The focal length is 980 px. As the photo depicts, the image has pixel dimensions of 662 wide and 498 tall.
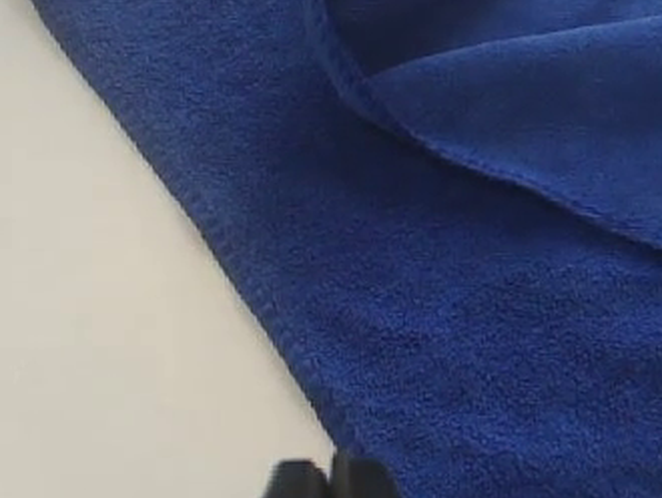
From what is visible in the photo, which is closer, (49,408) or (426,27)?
(49,408)

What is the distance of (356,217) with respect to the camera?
277 mm

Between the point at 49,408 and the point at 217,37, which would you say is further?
the point at 217,37

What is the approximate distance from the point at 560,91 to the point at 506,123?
19mm

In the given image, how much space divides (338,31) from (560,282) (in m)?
0.097

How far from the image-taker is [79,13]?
30.6 cm

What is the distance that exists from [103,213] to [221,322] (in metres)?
0.048

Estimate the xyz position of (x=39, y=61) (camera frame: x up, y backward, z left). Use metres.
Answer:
(0.057, -0.303, 0.089)

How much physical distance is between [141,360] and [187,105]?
8.1 centimetres

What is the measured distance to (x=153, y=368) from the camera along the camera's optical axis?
25.2 centimetres

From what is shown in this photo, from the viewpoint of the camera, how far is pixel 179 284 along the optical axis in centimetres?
26.7

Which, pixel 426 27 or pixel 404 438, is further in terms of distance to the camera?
pixel 426 27

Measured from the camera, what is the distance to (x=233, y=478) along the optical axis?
23.8cm

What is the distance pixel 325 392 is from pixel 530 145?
3.82 inches

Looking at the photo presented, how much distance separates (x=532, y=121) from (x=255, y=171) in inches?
3.22

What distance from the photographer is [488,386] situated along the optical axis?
254 mm

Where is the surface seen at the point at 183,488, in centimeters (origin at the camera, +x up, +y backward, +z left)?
(-5.8, -23.5, 3.5)

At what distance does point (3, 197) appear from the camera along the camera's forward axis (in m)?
0.276

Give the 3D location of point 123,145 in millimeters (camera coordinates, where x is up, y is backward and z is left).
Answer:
(30, -290, 61)

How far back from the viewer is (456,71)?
0.289 metres

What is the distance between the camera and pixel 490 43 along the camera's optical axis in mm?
293
